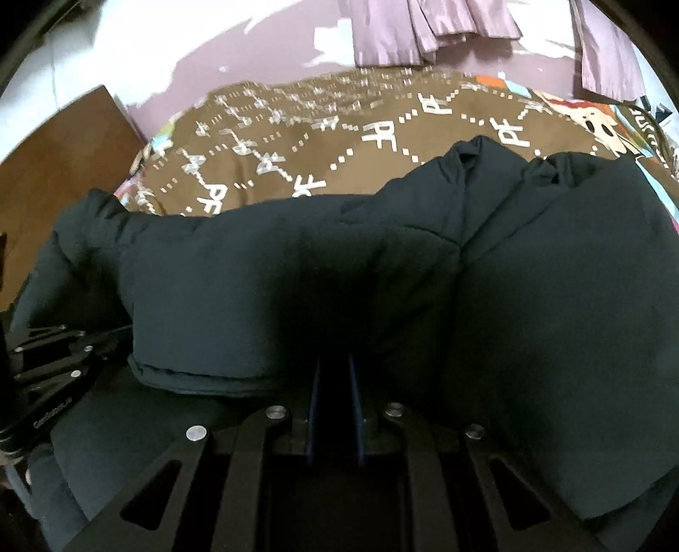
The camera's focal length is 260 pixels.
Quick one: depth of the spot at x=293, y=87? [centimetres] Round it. Around 49 cm.
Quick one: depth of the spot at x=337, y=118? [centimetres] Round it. Around 21 cm.
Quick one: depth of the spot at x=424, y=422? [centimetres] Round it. Around 7 cm.
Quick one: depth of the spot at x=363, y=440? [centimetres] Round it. Around 6 cm.
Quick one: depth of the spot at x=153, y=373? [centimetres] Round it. Around 11 cm.
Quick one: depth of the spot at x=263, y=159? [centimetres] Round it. Around 23 cm.
